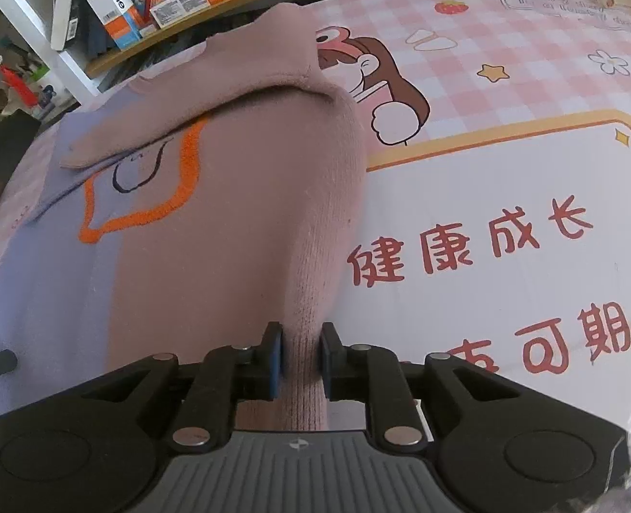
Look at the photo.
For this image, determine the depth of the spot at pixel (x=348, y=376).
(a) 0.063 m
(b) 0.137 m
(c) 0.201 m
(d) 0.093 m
d
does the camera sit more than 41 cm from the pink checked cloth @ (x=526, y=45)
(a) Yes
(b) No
b
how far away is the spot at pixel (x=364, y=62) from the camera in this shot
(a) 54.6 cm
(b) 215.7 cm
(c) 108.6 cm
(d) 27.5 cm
d
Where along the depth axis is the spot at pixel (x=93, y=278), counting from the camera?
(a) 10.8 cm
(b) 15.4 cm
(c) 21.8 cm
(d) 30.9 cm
c
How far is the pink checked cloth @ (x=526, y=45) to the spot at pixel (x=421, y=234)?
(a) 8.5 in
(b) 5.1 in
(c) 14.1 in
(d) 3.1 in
a
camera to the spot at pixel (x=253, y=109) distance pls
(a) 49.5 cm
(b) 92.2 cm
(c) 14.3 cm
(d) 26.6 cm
d
